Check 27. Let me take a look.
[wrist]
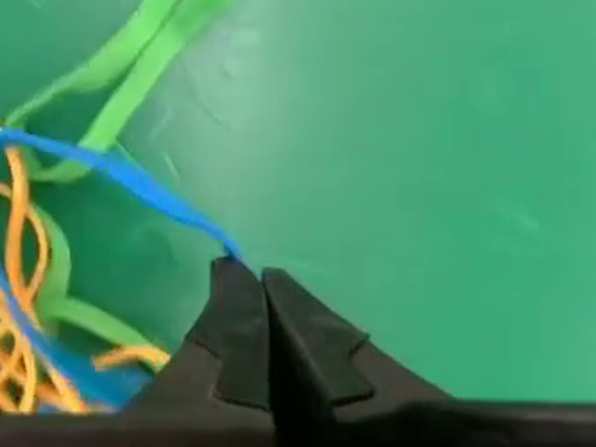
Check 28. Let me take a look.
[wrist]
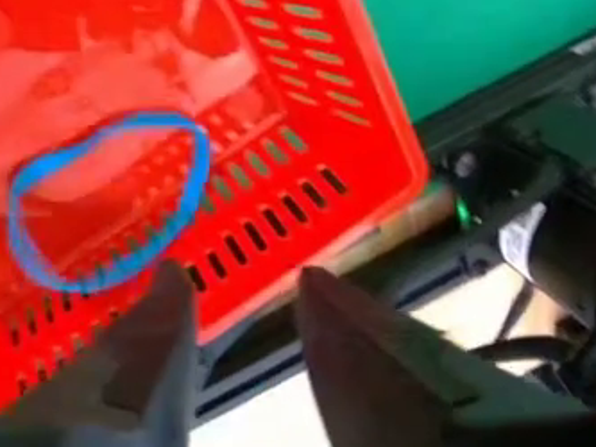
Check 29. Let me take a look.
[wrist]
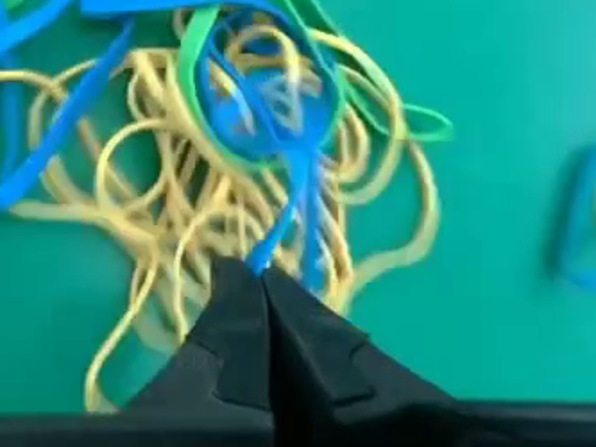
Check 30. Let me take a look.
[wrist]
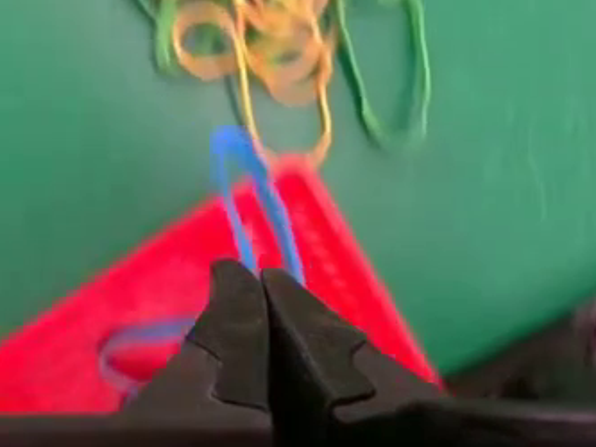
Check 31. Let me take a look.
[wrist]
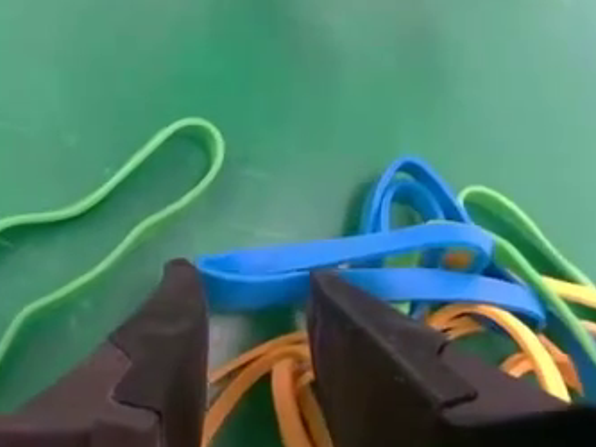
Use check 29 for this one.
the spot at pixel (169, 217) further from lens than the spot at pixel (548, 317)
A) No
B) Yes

A

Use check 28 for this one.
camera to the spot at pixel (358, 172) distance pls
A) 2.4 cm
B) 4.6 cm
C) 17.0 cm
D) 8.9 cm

C

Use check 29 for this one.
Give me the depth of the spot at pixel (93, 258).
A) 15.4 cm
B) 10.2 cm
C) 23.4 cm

A

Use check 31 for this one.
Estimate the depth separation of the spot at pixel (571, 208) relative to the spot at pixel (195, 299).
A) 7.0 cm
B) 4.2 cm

A

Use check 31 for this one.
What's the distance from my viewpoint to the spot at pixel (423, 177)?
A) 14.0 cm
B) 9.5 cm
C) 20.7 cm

A

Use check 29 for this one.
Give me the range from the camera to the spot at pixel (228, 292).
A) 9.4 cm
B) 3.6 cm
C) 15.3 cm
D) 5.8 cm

A

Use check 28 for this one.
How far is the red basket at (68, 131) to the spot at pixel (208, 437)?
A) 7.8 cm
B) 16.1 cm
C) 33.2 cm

B

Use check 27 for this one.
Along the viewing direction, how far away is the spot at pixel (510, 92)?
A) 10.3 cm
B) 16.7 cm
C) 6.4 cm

B

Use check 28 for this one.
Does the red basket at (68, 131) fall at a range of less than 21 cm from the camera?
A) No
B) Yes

B

